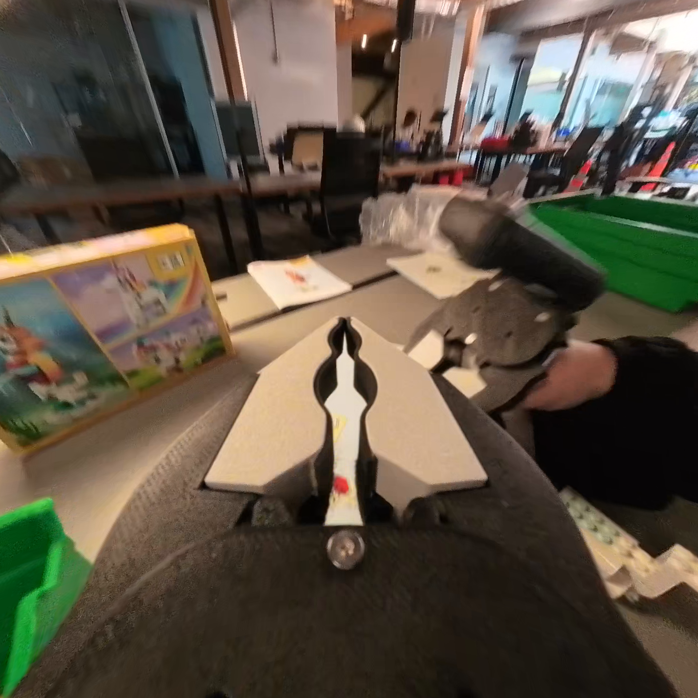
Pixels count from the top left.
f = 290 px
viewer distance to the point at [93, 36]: 384.1 centimetres.
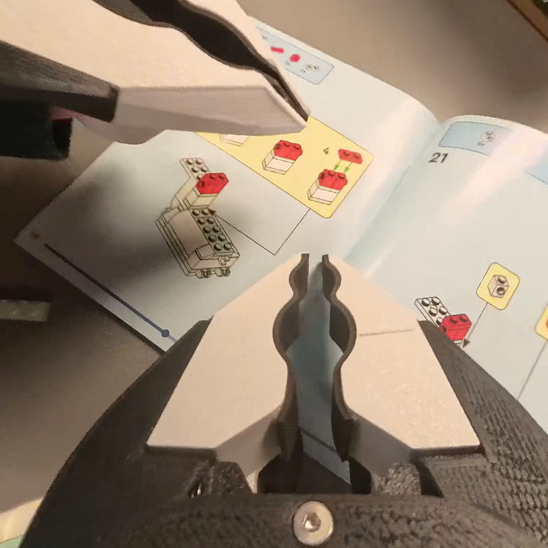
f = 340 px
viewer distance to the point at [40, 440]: 14.2 centimetres.
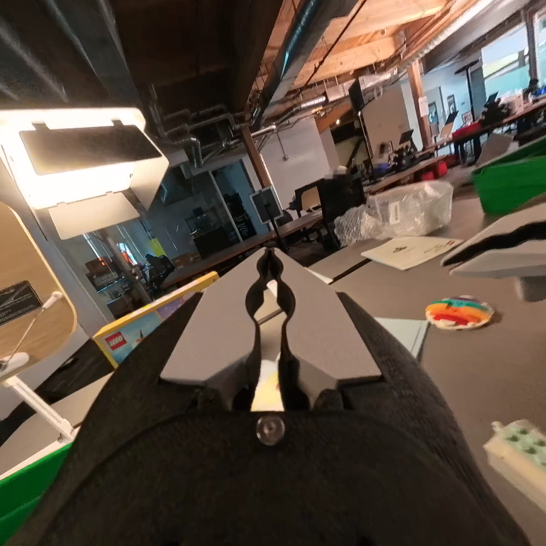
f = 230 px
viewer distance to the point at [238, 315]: 8.5 centimetres.
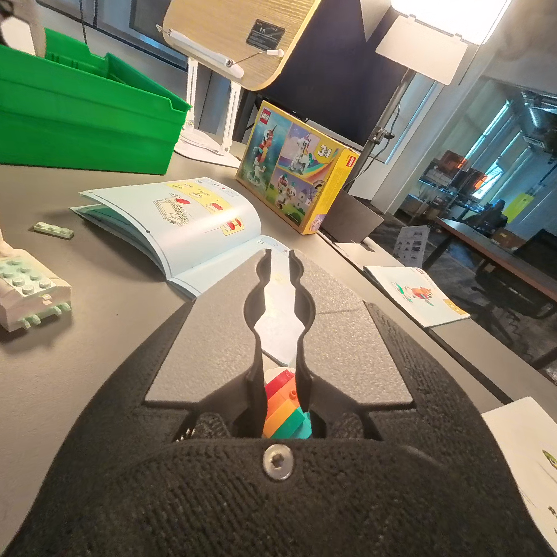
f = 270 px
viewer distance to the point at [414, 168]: 465.7 centimetres.
